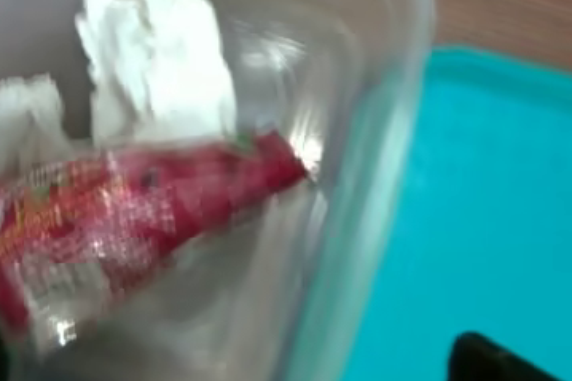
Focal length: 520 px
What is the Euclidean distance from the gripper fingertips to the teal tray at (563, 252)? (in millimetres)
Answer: 236 millimetres
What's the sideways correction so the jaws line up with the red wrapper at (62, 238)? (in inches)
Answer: 2.6 inches left
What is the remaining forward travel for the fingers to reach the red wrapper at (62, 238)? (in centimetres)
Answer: 10.2 centimetres
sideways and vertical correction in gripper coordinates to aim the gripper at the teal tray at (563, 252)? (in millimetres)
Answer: 169 millimetres right and 80 millimetres down
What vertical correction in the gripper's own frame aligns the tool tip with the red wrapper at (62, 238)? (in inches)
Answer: 1.7 inches down
